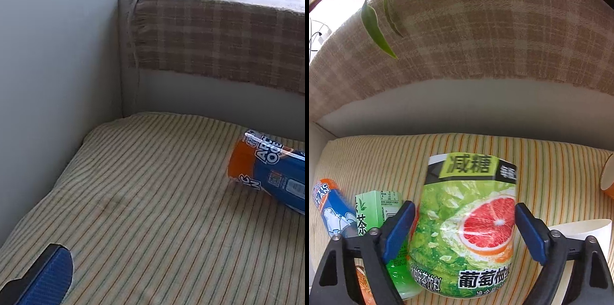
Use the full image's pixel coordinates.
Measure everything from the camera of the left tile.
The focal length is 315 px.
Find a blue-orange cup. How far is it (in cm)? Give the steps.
Location: (283, 180)
Edge pixels: (274, 197), (295, 152)
Apparent size = √((295 - 274)² + (197 - 152)²) = 50 px
True size ≈ 5.5 cm
Distance = focal length · true size / apparent size = 315 · 5.5 / 50 = 34.6 cm
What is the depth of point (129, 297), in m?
0.248
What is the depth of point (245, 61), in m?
0.490
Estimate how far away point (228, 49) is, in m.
0.487
